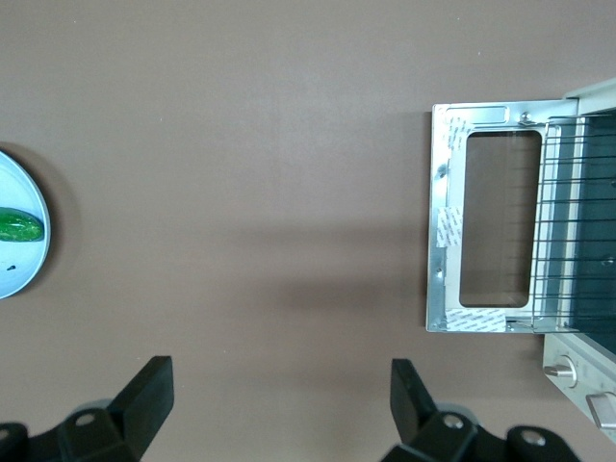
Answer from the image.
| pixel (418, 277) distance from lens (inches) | 20.3 |
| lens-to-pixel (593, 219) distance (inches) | 17.6 |
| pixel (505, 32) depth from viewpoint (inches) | 17.9 |
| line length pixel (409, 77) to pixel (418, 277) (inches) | 10.5 |
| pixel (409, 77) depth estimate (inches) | 18.5 |
